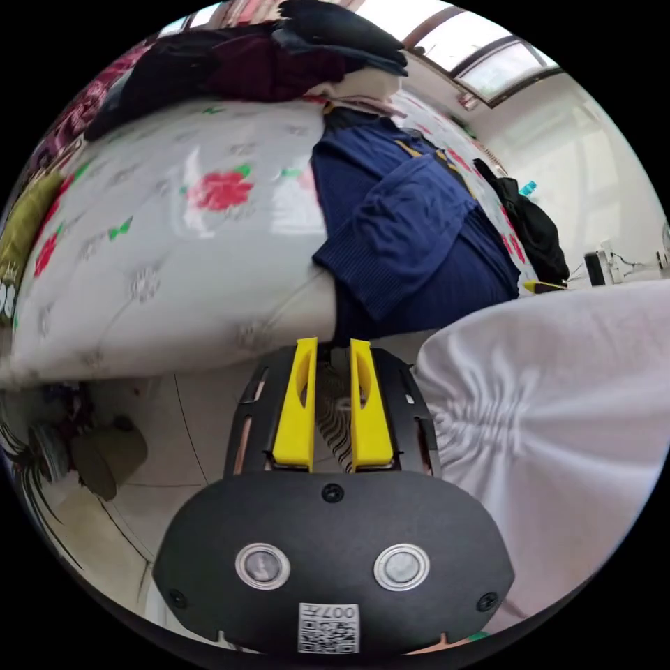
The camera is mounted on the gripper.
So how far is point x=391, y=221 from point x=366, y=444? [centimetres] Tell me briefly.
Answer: Somewhere around 33 cm.
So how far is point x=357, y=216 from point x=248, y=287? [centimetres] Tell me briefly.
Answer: Somewhere around 18 cm.
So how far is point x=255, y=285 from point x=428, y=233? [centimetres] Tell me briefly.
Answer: Somewhere around 33 cm.
